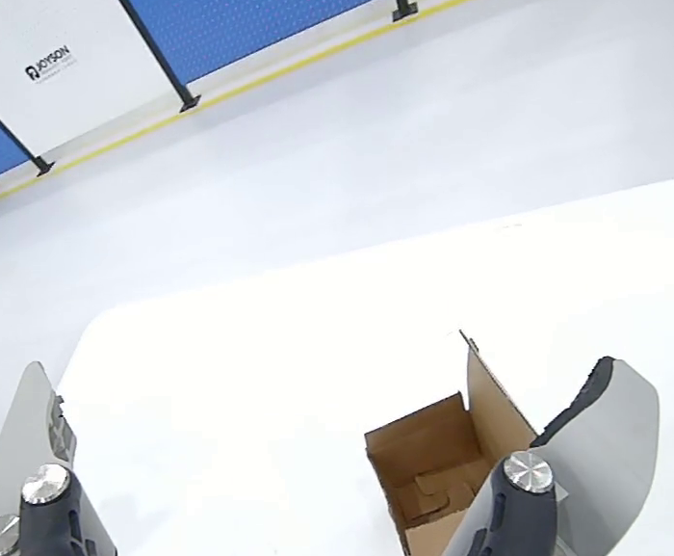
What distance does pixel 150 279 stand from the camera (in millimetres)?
1991

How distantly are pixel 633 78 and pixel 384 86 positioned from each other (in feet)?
3.481

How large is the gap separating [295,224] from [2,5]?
94.33 inches

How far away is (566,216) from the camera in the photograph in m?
0.503

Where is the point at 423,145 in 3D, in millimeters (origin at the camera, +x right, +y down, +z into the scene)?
(322, -512, 1921)

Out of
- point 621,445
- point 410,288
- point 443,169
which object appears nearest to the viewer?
point 621,445

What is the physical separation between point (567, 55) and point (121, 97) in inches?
103.74

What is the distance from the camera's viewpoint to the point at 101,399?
1.901 ft

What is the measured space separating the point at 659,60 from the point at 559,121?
45.0 centimetres

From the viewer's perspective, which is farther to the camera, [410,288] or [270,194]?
[270,194]

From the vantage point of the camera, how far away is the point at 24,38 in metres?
2.792

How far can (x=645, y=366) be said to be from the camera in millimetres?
371

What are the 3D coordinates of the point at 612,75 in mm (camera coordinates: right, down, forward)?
(1002, -737, 1790)

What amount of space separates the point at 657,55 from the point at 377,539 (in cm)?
208.0

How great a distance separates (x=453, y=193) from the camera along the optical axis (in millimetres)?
1672

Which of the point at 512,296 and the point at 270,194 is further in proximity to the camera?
the point at 270,194

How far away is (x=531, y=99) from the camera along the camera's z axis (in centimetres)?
186.2

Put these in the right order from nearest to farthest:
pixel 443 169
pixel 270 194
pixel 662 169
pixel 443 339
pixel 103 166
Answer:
pixel 443 339, pixel 662 169, pixel 443 169, pixel 270 194, pixel 103 166

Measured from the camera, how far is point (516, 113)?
184.2cm

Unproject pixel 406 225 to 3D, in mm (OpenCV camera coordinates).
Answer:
(222, -171, 1645)

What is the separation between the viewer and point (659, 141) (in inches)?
58.78

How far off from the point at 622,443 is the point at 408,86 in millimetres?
2374

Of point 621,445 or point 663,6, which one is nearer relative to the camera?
point 621,445
